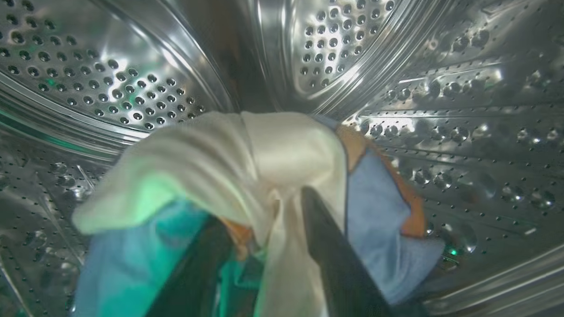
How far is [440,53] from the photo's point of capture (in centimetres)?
23.1

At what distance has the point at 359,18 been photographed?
9.68 inches

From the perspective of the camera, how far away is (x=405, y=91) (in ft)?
0.83

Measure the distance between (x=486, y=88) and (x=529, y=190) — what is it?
0.09 metres

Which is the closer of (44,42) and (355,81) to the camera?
(44,42)

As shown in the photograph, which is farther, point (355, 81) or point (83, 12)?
point (355, 81)

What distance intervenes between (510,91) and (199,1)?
0.870ft

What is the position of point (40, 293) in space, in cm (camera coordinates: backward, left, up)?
(-15.8, 18.1, -10.2)

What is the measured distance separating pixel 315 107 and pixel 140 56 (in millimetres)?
208

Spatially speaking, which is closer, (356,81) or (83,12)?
(83,12)

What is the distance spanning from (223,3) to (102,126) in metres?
0.20

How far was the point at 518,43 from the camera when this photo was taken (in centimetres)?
17.3

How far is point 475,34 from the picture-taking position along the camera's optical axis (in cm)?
20.2

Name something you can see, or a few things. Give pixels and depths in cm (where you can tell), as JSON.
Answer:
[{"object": "drum", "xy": [116, 83], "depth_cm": 24.0}, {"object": "cream garment", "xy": [256, 149]}]

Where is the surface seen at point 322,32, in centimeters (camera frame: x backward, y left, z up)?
(-25.1, -4.5, 13.9)

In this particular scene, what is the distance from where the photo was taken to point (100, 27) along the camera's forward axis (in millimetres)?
196

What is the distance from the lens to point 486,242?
17.1cm

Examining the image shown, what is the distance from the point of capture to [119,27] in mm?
198
